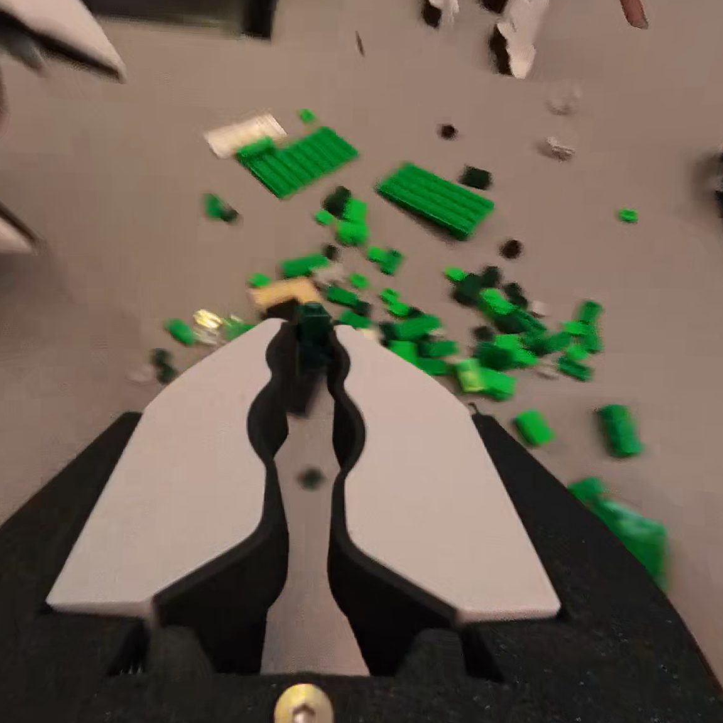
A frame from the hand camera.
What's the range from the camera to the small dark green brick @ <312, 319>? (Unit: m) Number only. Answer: 0.137
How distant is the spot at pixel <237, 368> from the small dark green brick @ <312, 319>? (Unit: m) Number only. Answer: 0.037
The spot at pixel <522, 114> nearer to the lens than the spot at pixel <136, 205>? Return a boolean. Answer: false
